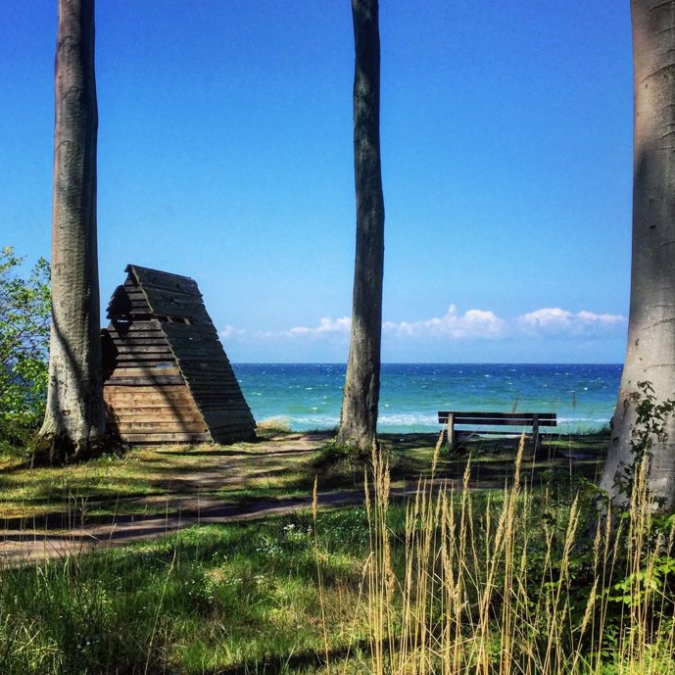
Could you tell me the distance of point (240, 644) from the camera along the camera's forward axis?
5.05 metres

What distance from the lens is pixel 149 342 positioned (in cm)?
1774

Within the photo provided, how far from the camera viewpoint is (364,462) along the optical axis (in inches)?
490

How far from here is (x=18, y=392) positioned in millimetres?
14622

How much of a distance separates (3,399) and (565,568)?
498 inches

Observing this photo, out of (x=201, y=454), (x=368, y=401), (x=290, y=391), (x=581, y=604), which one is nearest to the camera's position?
(x=581, y=604)

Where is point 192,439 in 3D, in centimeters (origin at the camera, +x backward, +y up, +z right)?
(-1706, -219, -312)

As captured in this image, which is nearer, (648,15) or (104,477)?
(648,15)

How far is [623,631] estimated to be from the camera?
14.8ft

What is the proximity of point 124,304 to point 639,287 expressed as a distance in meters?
14.2

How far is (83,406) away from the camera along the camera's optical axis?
13452 millimetres

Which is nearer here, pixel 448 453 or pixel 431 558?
pixel 431 558

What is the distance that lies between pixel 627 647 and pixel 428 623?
1354 mm

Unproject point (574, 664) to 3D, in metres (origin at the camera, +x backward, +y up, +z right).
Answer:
(-4.04, -1.68, 1.21)

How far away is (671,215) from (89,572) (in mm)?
4811

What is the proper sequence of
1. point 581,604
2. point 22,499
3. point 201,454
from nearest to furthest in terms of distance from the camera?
1. point 581,604
2. point 22,499
3. point 201,454

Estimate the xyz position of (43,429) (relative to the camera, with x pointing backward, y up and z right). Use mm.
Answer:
(-13280, -1541, -4918)

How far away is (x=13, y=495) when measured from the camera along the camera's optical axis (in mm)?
10361

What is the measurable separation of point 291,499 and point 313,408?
153ft

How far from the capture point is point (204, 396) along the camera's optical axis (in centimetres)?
1755

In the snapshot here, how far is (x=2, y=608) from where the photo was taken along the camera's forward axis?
476 centimetres

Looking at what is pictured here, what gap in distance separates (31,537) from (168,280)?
11.9 metres
